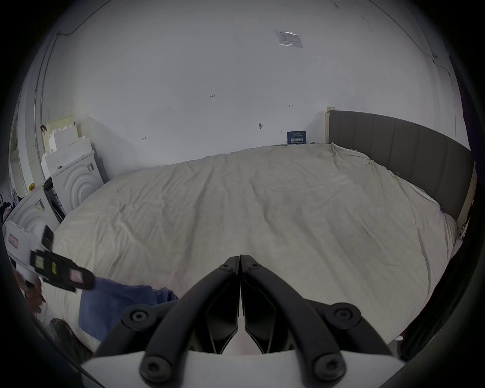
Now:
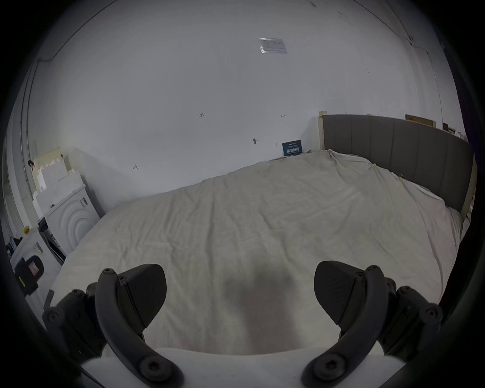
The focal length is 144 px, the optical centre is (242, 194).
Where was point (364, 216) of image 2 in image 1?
[351, 200]
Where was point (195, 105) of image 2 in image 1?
[207, 86]
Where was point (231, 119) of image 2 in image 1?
[240, 103]
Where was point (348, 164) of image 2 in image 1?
[346, 157]
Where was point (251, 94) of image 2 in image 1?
[262, 82]
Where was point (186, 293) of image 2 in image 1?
[168, 239]
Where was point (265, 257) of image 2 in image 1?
[245, 217]
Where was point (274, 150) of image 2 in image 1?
[278, 137]
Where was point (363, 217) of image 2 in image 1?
[348, 200]
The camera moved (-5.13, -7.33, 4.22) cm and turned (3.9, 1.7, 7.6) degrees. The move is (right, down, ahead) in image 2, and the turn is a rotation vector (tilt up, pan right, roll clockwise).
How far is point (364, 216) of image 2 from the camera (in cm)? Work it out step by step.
Same point in image 1: (351, 200)
Lens distortion: too large to triangulate
Estimated depth ≈ 35.5 cm
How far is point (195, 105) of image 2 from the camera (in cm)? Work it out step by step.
Same point in image 1: (207, 86)
Lens distortion: too large to triangulate
Estimated depth ≈ 85.9 cm
